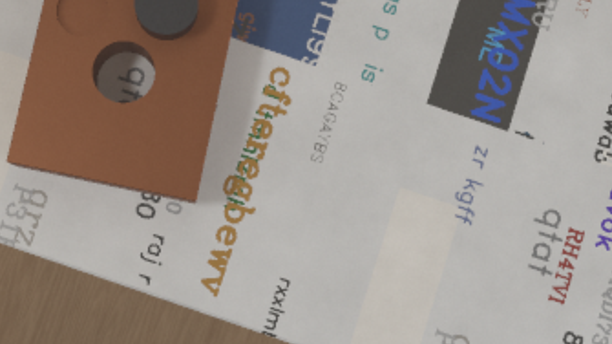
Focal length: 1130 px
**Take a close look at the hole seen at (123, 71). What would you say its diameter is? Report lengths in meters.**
0.04

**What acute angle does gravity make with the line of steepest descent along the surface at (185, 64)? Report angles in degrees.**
90

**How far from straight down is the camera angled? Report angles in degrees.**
7

